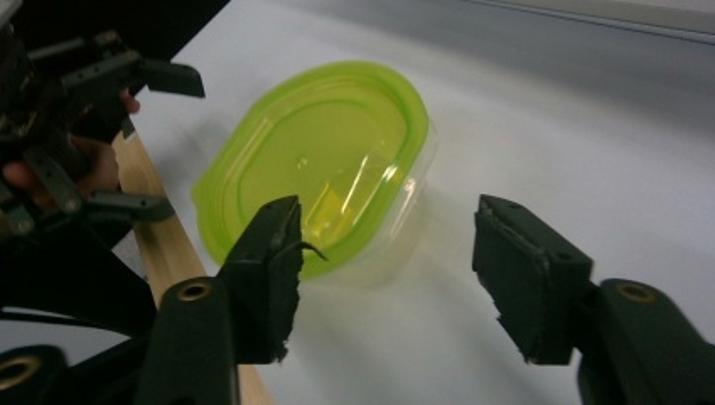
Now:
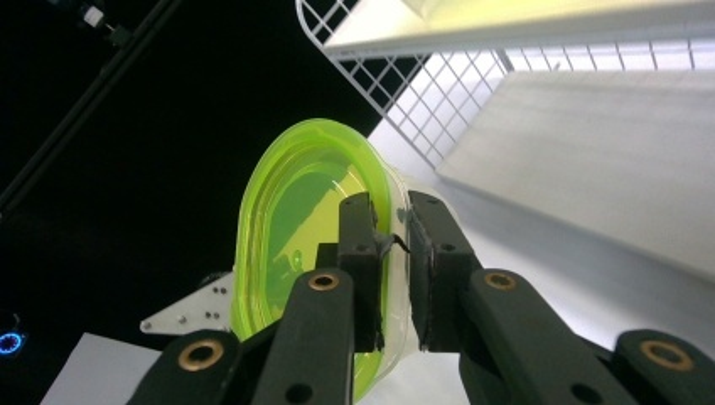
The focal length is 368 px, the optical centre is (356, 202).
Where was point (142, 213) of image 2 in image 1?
out of view
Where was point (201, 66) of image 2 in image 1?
out of view
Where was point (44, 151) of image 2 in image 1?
out of view
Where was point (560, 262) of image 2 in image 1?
[502, 51]
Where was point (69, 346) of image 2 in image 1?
out of view
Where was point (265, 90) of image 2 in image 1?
out of view
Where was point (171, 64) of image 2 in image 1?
out of view
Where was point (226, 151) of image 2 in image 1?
out of view
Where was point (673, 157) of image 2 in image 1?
out of view
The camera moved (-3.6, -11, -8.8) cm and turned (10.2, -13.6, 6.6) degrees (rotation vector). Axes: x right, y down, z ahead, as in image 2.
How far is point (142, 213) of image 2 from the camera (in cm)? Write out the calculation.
Same point in image 1: out of view, so can't triangulate
Estimated depth ~ 110.4 cm
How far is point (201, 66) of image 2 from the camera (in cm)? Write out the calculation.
Same point in image 1: out of view, so can't triangulate
Estimated depth ~ 103.8 cm
